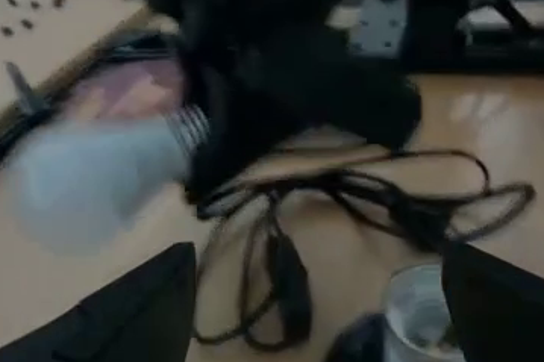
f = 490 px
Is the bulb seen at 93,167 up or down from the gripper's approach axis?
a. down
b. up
a

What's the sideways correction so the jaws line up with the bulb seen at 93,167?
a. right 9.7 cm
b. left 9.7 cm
b

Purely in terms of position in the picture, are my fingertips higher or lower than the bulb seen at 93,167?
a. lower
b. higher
a

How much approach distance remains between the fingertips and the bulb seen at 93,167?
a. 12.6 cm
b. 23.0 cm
a

